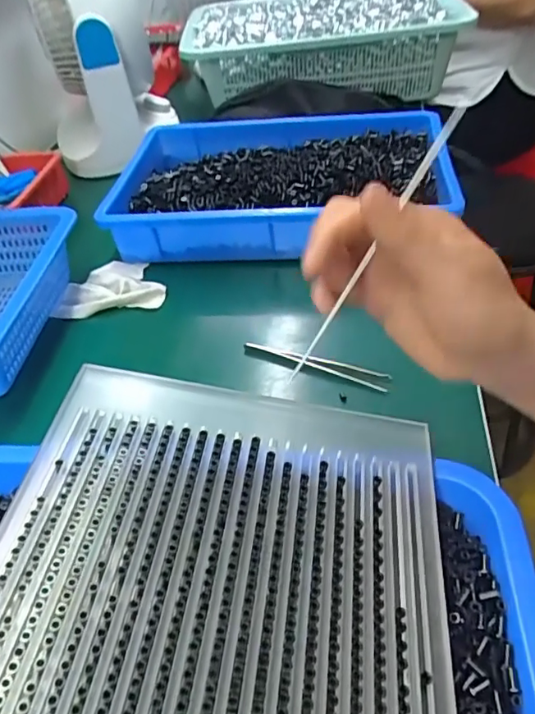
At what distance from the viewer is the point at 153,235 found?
0.566 meters

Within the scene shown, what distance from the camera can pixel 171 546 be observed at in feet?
0.910

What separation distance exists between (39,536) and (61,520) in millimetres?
12

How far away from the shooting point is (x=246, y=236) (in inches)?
21.87

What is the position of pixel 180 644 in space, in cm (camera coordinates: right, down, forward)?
(-3.9, 13.0, 24.7)

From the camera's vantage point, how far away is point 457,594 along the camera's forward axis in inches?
11.51

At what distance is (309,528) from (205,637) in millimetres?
76

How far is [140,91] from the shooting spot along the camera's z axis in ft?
2.805

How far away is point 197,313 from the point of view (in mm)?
542

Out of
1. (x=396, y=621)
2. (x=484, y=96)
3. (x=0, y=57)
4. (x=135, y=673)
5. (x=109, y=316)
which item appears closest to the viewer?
(x=135, y=673)

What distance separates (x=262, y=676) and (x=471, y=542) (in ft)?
0.493

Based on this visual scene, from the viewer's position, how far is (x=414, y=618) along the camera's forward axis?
0.875 ft

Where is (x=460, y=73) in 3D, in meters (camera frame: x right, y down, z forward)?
(0.418, -0.614, 1.183)

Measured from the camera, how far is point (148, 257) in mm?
595

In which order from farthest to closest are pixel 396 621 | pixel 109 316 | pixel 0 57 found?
pixel 0 57 > pixel 109 316 > pixel 396 621

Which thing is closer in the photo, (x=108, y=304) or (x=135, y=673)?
(x=135, y=673)

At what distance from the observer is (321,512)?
0.300m

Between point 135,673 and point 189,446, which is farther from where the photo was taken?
point 189,446

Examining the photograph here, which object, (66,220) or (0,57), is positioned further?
(0,57)

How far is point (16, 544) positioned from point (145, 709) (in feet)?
0.330

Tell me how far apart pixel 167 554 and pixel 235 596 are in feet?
0.130

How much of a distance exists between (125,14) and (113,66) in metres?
0.111

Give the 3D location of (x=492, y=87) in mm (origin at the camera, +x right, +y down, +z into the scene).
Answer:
(492, -588, 1194)
